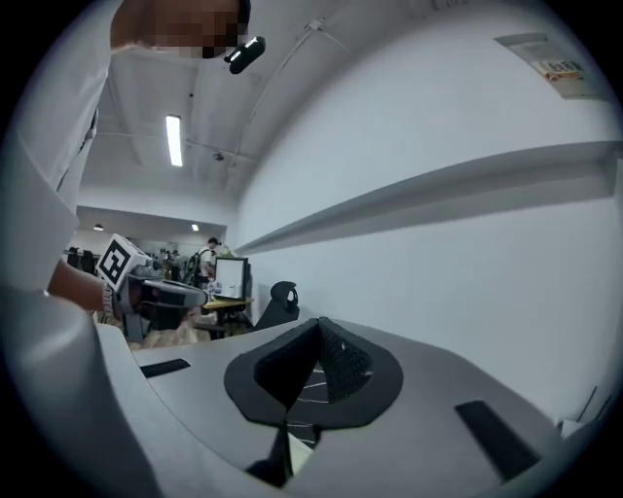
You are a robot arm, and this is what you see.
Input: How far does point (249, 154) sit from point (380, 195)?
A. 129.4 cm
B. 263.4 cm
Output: B.
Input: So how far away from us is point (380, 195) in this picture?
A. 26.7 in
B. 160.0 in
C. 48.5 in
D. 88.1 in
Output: A.
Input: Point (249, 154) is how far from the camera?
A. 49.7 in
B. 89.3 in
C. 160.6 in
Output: B.
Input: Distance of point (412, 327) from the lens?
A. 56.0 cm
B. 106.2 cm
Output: A.
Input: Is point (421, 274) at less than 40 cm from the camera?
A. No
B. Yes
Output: A.
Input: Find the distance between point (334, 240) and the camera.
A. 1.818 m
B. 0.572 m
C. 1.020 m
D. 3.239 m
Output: C.
